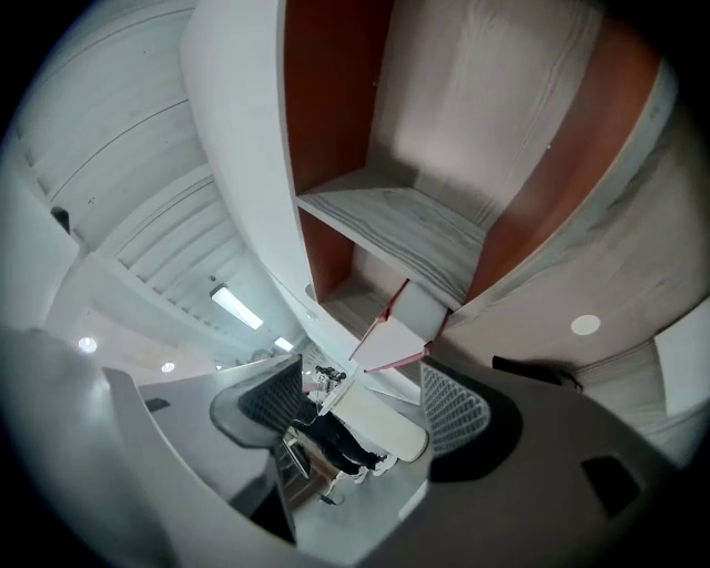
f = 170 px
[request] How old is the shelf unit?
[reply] I can't tell the shelf unit's age from the photo.
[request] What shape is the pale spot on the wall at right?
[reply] Round, like a disc
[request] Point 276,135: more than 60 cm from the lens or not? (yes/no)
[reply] no
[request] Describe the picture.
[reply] A tilted fisheye view past two dark gripper fingers shows a wooden shelf unit with reddish-brown inner sides, an open red-edged item, ceiling lights and a person's legs in the background.
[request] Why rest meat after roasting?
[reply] Resting lets the juices settle, so less runs out when the meat is cut.
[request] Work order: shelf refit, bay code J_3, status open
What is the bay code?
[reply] The bay code is J_3.
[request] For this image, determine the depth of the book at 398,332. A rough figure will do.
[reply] 14 cm
